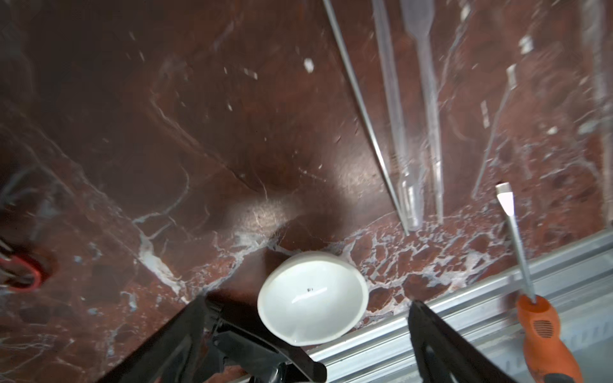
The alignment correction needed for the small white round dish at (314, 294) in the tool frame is 7 mm to the right and 36 mm down.
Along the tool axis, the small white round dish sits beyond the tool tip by 39 mm.
